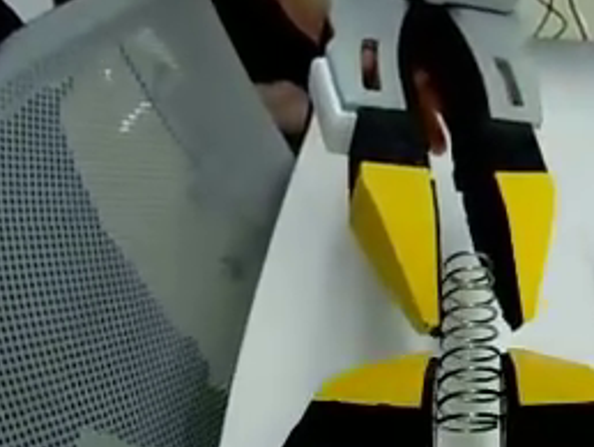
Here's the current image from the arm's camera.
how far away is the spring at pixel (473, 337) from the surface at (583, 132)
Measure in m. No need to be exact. 0.32 meters
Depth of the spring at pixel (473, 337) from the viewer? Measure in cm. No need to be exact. 12 centimeters
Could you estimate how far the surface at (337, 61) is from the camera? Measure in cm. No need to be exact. 16 centimeters
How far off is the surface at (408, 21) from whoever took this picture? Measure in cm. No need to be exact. 17 centimeters
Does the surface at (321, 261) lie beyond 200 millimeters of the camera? Yes
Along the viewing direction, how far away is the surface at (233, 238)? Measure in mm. 311 millimeters
